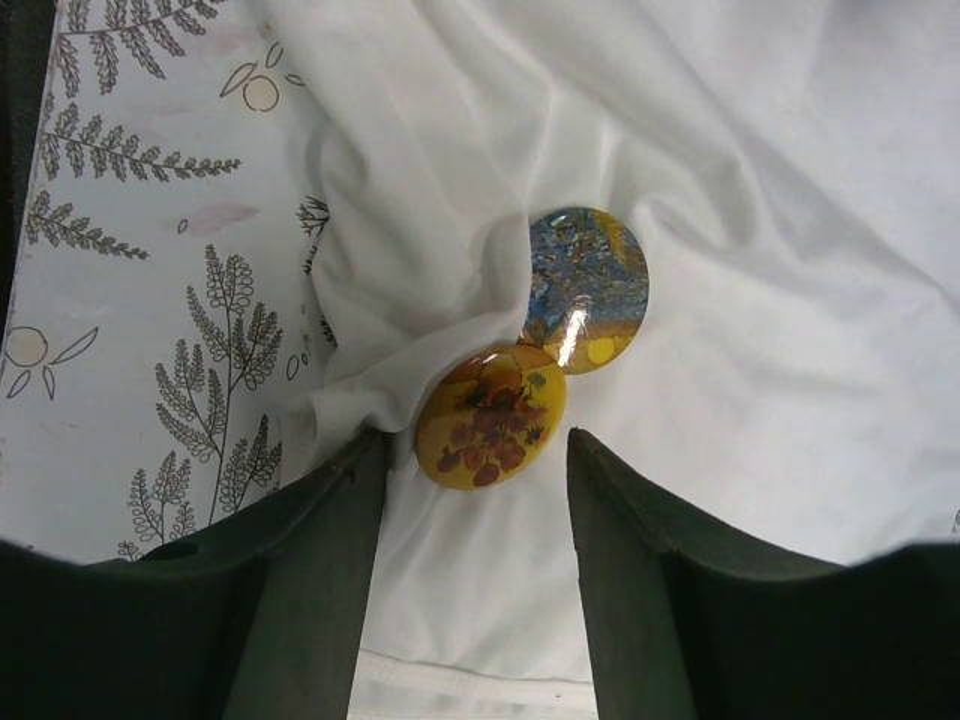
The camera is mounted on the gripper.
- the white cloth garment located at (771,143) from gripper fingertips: 12.6 cm
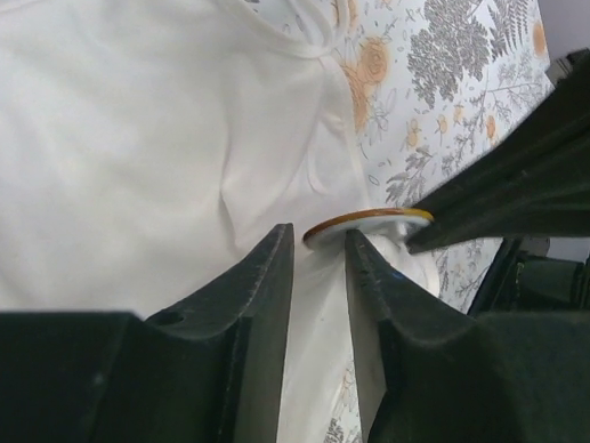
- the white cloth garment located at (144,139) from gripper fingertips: 8.7 cm
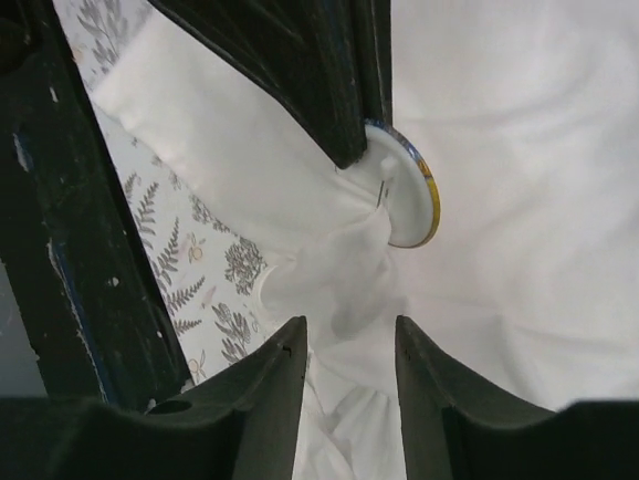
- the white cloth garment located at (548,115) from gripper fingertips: 14.4 cm
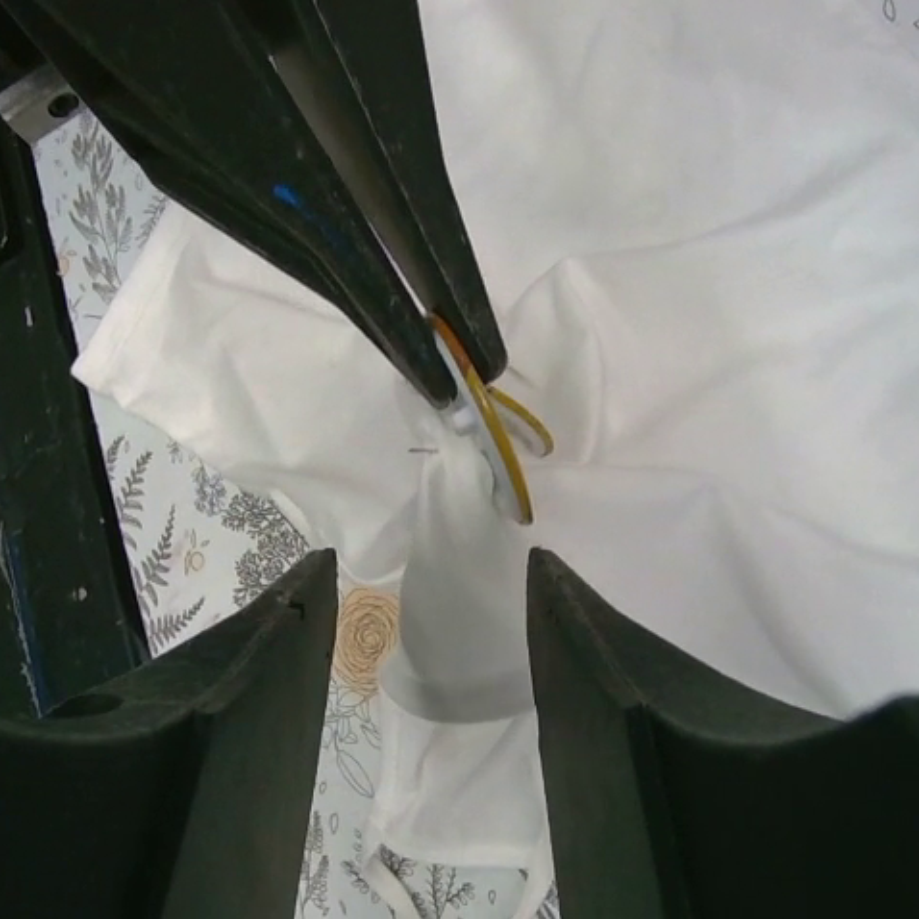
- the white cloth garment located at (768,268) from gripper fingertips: 15.0 cm
